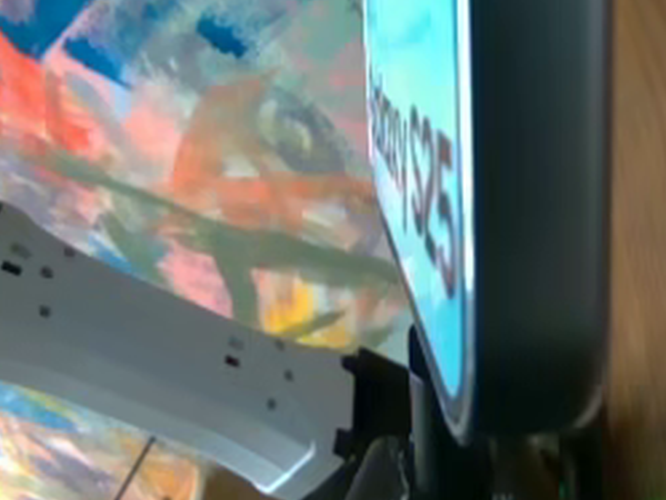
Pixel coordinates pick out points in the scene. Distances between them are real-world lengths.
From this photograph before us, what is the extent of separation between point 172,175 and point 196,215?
7.7 centimetres

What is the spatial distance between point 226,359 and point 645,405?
0.766 ft

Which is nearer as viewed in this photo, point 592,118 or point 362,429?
point 592,118

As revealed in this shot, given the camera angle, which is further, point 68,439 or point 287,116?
point 68,439

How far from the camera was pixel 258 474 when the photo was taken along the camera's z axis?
17.16 inches

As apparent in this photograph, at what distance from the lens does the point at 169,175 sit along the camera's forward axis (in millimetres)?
1145

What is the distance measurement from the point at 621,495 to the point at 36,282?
12.72 inches

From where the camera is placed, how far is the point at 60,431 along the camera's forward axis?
5.573ft

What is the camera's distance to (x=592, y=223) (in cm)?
4.1

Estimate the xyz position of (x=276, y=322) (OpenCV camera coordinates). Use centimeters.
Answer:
(-8.1, 10.8, 135.8)

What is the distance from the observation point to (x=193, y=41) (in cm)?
97.8

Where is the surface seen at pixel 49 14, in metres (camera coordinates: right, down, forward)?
(-0.309, -0.260, 0.970)

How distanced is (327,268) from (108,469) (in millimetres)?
793

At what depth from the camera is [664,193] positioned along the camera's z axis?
0.52m

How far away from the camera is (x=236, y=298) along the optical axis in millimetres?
1324

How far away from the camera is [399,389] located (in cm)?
46.6

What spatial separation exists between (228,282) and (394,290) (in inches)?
9.54

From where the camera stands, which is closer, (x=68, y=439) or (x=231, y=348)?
(x=231, y=348)

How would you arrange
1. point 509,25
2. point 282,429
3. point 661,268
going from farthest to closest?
point 661,268 > point 282,429 > point 509,25

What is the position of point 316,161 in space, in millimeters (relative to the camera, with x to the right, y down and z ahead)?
(-18, -112, 1099)

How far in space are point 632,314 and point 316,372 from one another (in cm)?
20.2

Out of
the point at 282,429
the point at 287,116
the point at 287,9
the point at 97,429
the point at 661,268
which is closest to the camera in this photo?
the point at 282,429

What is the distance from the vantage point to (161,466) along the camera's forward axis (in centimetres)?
174.0
